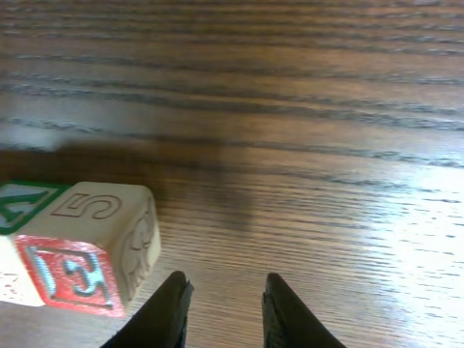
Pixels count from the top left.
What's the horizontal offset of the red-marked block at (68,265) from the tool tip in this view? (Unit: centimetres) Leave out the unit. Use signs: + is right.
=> -4.4
